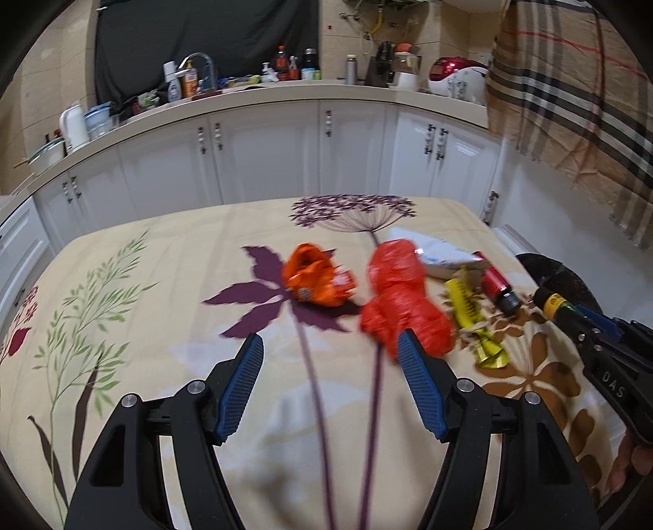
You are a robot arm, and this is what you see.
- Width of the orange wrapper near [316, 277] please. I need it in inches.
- 2.2 in
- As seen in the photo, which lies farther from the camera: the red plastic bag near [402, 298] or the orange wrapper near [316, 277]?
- the orange wrapper
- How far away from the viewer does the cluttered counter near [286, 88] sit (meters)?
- 0.739 m
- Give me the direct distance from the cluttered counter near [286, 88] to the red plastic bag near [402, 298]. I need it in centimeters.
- 94.4 cm
